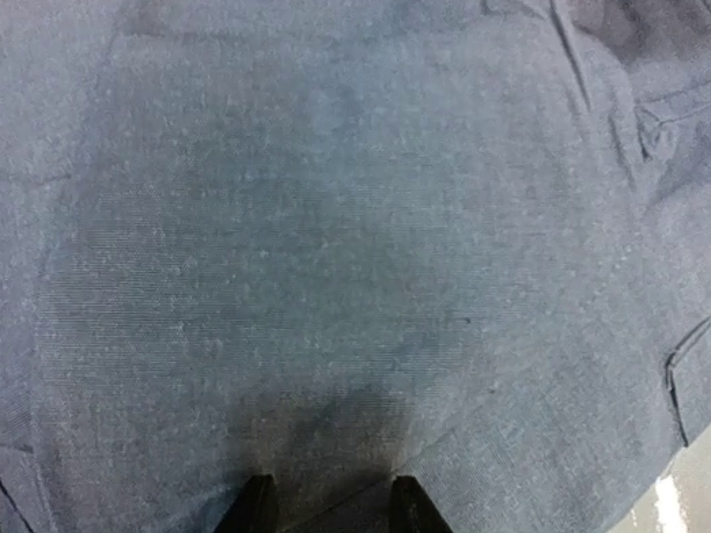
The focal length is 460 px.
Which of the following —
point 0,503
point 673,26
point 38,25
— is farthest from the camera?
point 673,26

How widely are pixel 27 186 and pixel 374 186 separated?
0.09 m

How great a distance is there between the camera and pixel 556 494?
9.9cm

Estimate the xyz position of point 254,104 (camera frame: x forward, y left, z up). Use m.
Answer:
(0.108, 0.025, 0.040)

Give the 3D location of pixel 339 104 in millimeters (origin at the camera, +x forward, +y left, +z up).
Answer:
(112, 4, 41)

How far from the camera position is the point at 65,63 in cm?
10.3

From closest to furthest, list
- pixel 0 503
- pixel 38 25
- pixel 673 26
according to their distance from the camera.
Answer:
pixel 0 503 → pixel 38 25 → pixel 673 26

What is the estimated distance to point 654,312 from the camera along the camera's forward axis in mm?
113

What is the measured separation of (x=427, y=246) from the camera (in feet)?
0.35

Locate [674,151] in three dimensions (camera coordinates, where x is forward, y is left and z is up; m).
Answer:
(0.125, -0.106, 0.037)

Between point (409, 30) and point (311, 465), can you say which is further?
point (409, 30)

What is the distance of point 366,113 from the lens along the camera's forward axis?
11.3cm

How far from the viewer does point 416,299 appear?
0.341ft

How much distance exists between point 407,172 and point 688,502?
0.13m

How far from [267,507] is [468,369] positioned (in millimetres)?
53

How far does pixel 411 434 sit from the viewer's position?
98 mm

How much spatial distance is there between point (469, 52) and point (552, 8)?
0.05 meters

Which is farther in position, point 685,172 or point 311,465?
point 685,172

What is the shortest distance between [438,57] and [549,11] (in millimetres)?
55

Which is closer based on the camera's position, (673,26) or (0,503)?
(0,503)

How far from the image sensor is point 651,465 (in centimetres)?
10.6

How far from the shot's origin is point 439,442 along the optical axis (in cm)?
9.8
